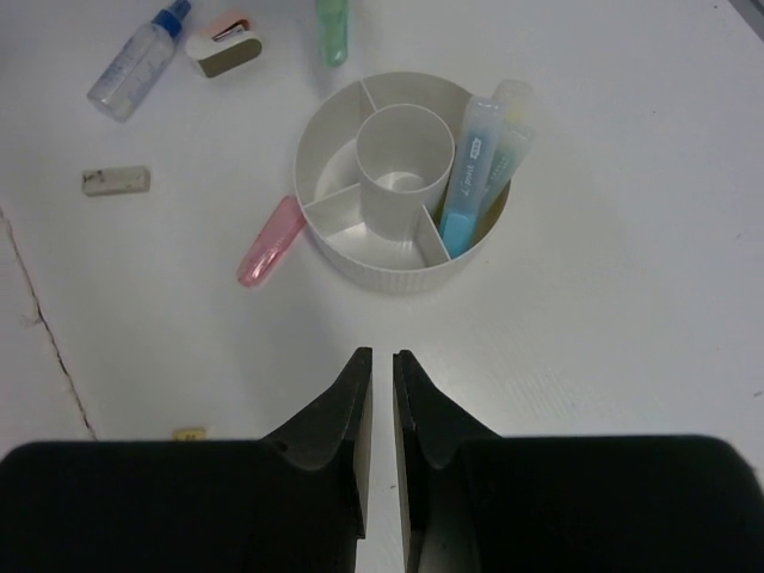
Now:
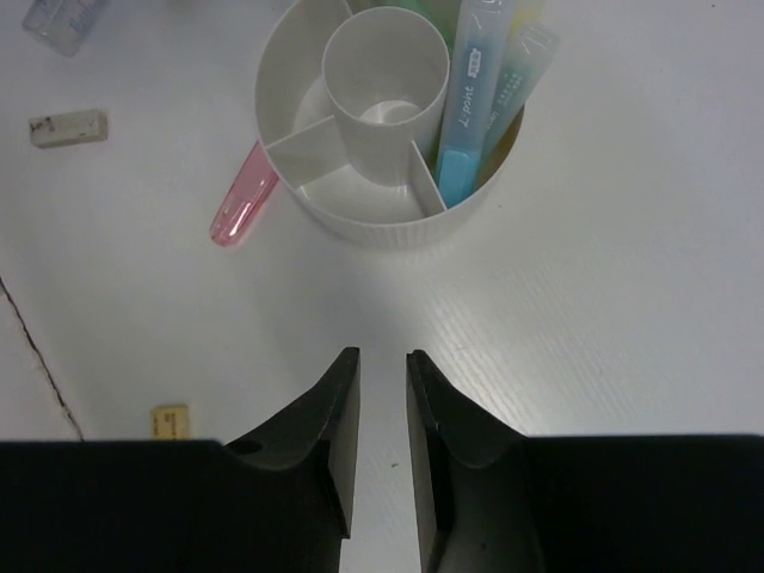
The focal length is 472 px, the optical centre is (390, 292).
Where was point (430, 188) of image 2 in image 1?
[435, 241]
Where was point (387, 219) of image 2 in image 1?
[393, 268]
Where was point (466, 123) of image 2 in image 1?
[466, 192]
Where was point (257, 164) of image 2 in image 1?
[282, 218]
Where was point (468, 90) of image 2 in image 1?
[469, 167]
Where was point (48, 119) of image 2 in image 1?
[99, 172]
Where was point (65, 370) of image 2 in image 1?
[92, 394]
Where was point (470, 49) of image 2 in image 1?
[473, 138]
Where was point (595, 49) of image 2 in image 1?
[563, 139]
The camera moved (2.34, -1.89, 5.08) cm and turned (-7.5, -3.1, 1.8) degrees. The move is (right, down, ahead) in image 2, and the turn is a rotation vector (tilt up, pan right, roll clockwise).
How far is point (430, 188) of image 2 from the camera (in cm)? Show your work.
Same point in image 1: (435, 241)
Lens distortion: small
Corrected for the turn = (435, 241) rotated by (7.5, 3.1, -1.8) degrees = (460, 175)
Shift in x = 460 - 430 = 30 px
Pixels from centre = 460 - 390 = 70 px
Depth = (focal length · move right - pixels from centre · move ahead) / shift = (472 · 2.34 - 70 · 5.08) / 30 = (1104.48 - 355.6) / 30 = 748.88 / 30 = 25.0 cm
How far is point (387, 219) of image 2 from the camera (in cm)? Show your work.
Same point in image 1: (393, 268)
Lens distortion: small
Corrected for the turn = (393, 268) rotated by (7.5, 3.1, -1.8) degrees = (417, 205)
Shift in x = 417 - 387 = 30 px
Pixels from centre = 417 - 390 = 27 px
Depth = (focal length · move right - pixels from centre · move ahead) / shift = (472 · 2.34 - 27 · 5.08) / 30 = (1104.48 - 137.16) / 30 = 967.32 / 30 = 32.2 cm
